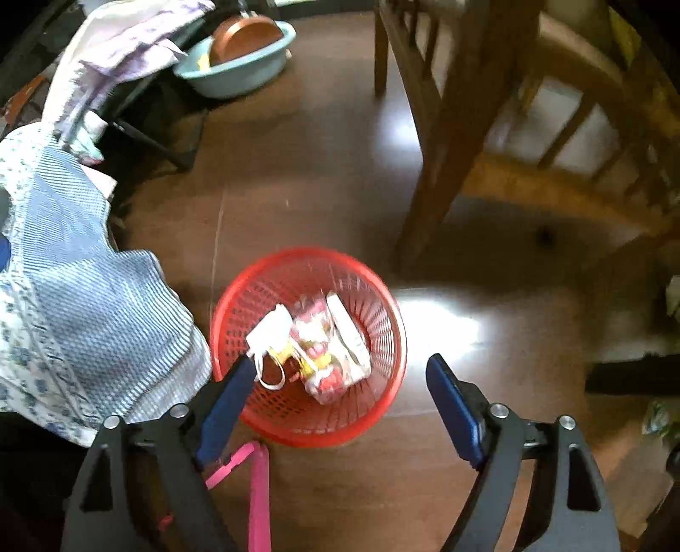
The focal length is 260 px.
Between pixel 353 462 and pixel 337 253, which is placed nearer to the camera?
pixel 337 253

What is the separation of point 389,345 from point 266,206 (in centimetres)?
38.2

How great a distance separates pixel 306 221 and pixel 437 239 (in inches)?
9.67

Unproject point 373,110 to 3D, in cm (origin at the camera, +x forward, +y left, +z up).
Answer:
(54.0, -8.2, 45.0)

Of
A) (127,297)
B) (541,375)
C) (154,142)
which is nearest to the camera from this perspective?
(127,297)

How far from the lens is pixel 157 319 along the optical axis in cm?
27.4

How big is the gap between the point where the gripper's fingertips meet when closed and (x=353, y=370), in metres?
0.21

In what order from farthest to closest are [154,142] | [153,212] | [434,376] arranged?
[153,212]
[154,142]
[434,376]

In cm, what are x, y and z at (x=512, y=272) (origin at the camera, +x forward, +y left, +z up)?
(42.3, -32.7, 3.2)

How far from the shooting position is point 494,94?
3.48 inches

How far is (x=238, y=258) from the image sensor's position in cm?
47.8

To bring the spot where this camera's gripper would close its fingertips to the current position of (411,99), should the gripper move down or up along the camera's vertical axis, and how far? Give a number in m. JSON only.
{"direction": "up", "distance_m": 0.228}

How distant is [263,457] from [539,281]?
59.0cm

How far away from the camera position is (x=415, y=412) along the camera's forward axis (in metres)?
0.39

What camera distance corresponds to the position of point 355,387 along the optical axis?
0.33 m

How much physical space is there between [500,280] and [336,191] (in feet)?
1.18

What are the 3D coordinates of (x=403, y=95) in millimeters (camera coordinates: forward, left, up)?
(549, -170, 526)

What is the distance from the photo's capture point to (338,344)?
32.8cm

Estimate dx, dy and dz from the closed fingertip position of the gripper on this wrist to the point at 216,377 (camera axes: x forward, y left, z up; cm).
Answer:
(12.0, 13.5, -5.8)

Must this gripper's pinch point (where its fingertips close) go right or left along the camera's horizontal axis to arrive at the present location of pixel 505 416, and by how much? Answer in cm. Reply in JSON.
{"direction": "right", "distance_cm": 5.3}

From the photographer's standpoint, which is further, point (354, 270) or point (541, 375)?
point (541, 375)

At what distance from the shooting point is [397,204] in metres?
0.47

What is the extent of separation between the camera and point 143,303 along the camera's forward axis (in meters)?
0.27

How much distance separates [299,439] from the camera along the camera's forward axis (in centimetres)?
23.0

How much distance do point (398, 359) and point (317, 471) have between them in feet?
1.02

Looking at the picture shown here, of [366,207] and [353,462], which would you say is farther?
[366,207]

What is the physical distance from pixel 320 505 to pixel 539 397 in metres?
0.46
